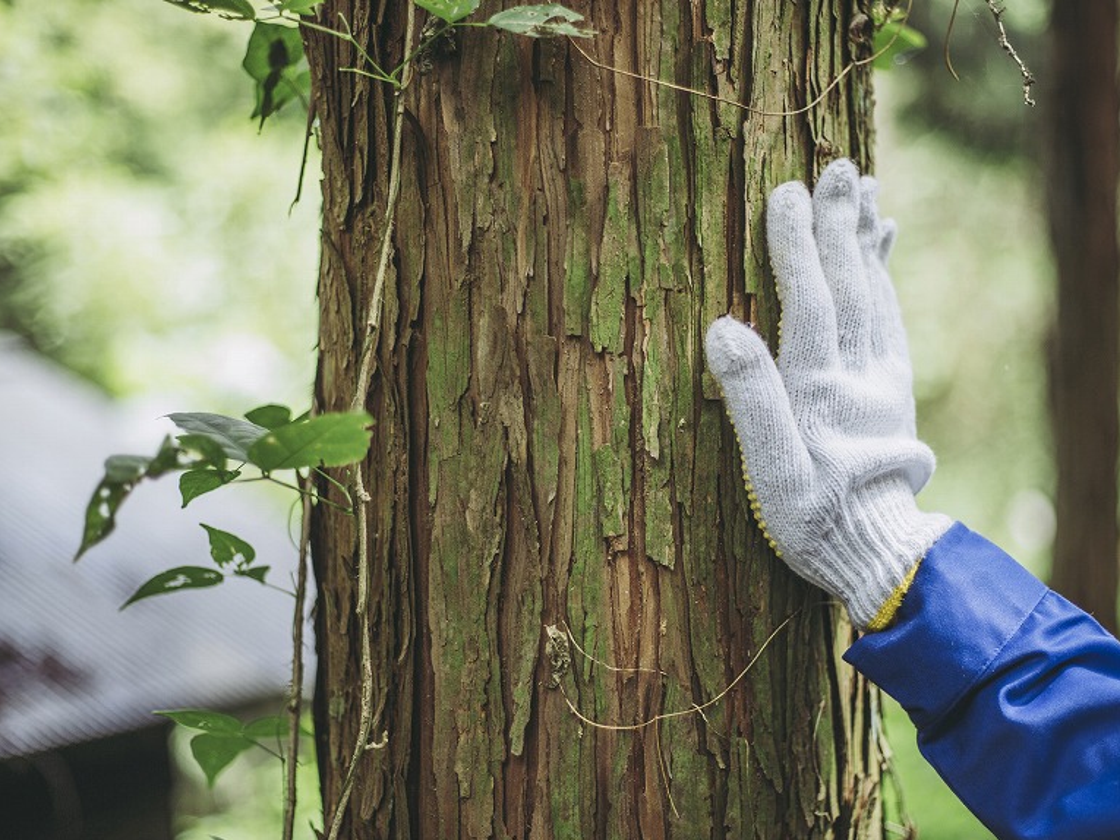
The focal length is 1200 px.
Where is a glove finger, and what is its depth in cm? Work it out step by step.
Location: (846, 259)
Edges: (833, 161), (860, 369)
Span in pixels = sqrt((860 - 833)^2 + (369 - 161)^2) = 210 px
True span ≈ 9.5 cm
Depth = focal length * true span / span in pixels = 1200 * 9.5 / 210 = 54.3 cm
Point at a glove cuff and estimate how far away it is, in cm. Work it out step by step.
Location: (876, 550)
Edges: (849, 616), (905, 482)
Span in pixels = sqrt((905 - 849)^2 + (616 - 482)^2) = 145 px
True span ≈ 6.3 cm
Depth = focal length * true span / span in pixels = 1200 * 6.3 / 145 = 52.1 cm
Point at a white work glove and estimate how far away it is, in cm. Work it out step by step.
Location: (830, 400)
Edges: (822, 176), (861, 628)
Span in pixels = sqrt((861 - 822)^2 + (628 - 176)^2) = 454 px
True span ≈ 20.0 cm
Depth = focal length * true span / span in pixels = 1200 * 20.0 / 454 = 52.9 cm
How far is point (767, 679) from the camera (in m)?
0.538
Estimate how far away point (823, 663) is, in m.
0.560
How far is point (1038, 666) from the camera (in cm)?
50.2
